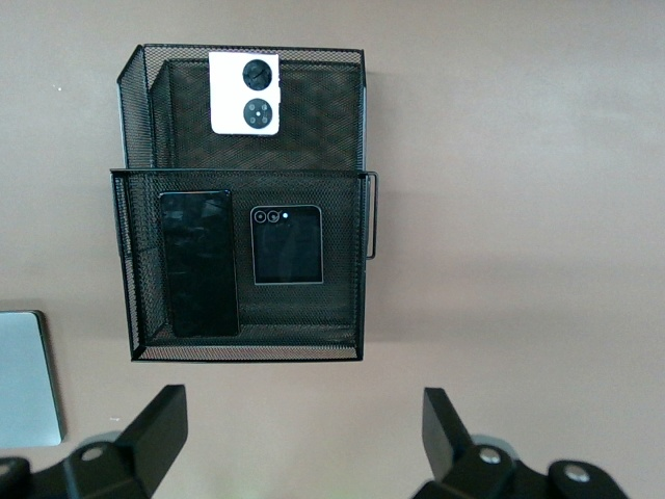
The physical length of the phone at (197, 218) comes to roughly 15.3 cm.
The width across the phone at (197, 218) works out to 7.0 cm.
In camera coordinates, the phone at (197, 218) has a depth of 40.5 cm.
